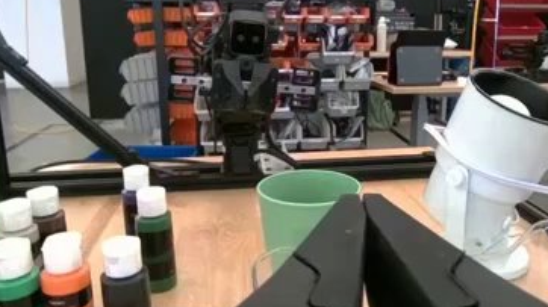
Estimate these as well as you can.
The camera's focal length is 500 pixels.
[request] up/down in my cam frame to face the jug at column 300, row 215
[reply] Down, toward the jug at column 300, row 215.
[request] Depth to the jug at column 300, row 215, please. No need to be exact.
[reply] 37cm, roughly.
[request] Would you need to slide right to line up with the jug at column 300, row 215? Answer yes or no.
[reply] no
